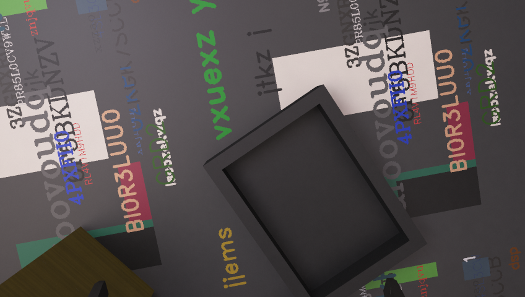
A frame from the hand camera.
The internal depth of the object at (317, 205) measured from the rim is 0.017 m.
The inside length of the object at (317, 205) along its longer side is 0.102 m.
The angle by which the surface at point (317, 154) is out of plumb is 90 degrees.
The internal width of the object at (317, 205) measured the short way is 0.070 m.
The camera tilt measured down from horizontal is 84 degrees.
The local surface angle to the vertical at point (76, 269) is 0 degrees.
